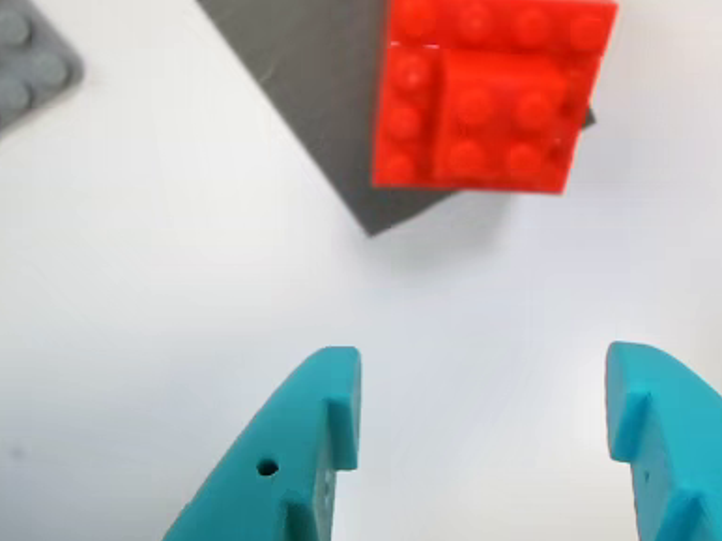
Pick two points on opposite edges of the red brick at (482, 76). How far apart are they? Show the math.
Physical size ≈ 2.9 cm
Edge pixels: (381, 69), (594, 85)
Apparent size = √((594 − 381)² + (85 − 69)²) = 214 px
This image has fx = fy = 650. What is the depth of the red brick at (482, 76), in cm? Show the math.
Distance from the camera = focal length × physical size ÷ apparent size = 650 × 2.9 ÷ 214 = 8.8 cm
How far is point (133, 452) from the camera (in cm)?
15.3
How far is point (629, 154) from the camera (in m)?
0.117
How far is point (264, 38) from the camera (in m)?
0.101
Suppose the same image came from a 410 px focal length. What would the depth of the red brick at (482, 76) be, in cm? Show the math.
Distance from the camera = focal length × physical size ÷ apparent size = 410 × 2.9 ÷ 214 = 5.6 cm
